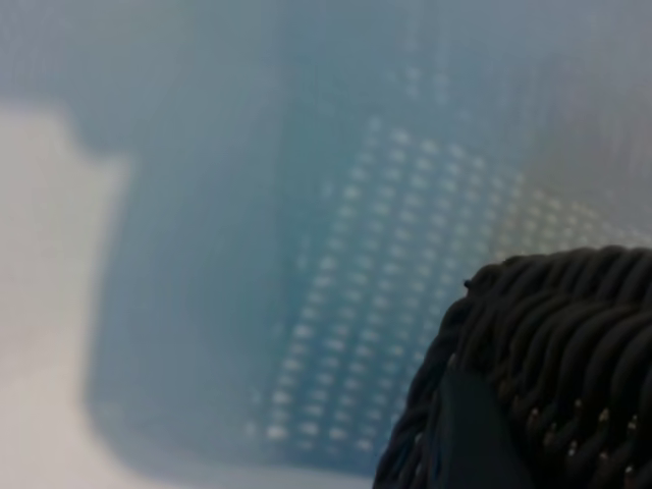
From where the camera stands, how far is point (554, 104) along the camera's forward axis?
15.1 cm

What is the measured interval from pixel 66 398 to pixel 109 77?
0.253ft

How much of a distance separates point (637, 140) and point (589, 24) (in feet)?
0.131

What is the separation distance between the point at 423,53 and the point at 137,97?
2.81 inches

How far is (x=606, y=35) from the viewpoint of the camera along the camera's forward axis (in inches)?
5.95

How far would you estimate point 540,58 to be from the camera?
146 millimetres

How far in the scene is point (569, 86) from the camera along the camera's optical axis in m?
0.151

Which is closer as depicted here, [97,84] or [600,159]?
[97,84]

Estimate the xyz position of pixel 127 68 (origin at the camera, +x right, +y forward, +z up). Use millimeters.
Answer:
(-45, 117, 36)

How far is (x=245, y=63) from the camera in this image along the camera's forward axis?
12.5 cm

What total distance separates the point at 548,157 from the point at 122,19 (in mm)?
118

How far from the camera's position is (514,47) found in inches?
5.64

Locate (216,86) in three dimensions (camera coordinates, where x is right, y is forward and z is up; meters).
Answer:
(-0.027, 0.124, 0.034)

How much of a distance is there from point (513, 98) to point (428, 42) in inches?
1.17

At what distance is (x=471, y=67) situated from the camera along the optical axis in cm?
14.1

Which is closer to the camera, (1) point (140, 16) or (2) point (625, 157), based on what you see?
(1) point (140, 16)

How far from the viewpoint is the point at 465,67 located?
0.140 metres

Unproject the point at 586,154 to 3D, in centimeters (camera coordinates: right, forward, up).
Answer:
(7.6, 15.9, 2.3)

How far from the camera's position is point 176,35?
119mm
